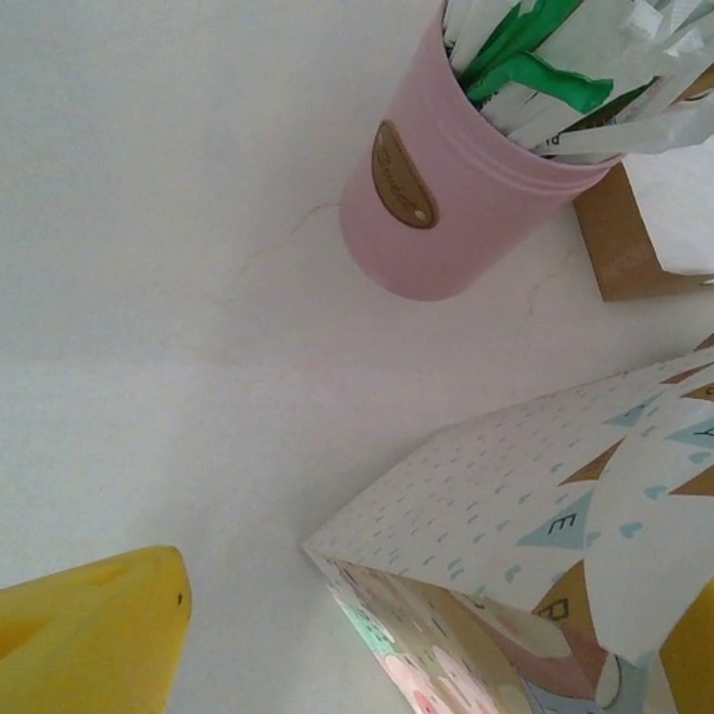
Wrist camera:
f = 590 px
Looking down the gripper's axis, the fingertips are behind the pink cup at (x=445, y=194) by 20.4 cm.
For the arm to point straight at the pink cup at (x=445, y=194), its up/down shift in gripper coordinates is 2.3 cm up.
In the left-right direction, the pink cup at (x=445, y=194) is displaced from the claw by 1.4 cm to the right.
